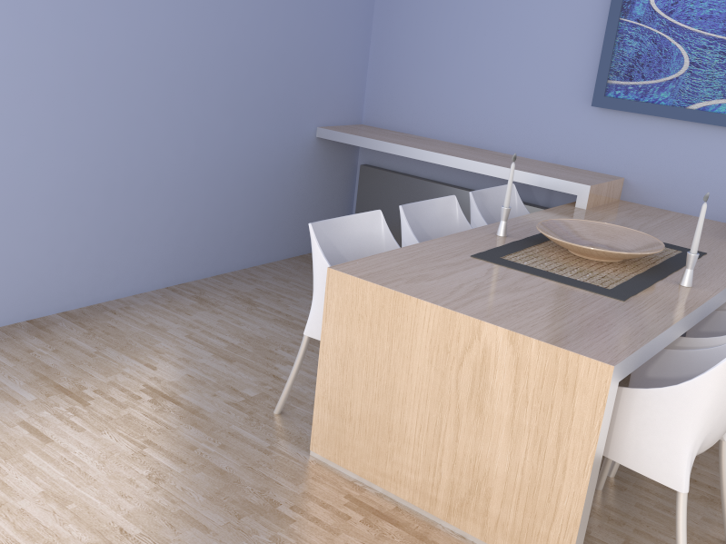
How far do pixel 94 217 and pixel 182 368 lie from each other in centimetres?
98

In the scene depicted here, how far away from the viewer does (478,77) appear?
484 cm

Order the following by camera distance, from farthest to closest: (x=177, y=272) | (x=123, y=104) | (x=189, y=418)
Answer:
(x=177, y=272) → (x=123, y=104) → (x=189, y=418)

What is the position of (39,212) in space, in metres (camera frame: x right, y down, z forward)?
(-1.50, -0.27, 3.70)

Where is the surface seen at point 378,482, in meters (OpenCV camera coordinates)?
(0.05, 0.72, 2.74)

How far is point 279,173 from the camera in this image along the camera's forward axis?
4.92 m

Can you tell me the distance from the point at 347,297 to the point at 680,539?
1218 millimetres

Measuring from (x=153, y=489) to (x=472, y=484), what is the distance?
3.39 ft

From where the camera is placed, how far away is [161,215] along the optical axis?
14.0ft

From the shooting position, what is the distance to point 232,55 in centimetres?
437

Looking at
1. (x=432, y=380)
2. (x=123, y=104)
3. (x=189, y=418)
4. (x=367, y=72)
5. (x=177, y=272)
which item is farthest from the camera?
(x=367, y=72)

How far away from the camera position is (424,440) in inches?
102

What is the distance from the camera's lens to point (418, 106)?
16.8ft

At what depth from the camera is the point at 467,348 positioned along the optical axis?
2.42 metres

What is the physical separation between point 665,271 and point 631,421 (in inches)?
38.9

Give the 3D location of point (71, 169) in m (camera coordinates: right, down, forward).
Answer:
(-1.38, -0.48, 3.77)

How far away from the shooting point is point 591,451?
223cm

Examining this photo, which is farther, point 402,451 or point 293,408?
point 293,408

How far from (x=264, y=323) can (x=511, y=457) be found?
1954 millimetres

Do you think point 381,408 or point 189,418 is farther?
point 189,418

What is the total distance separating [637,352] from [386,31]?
345 cm

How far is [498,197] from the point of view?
4.13 m

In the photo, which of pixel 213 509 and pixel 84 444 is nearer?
pixel 213 509
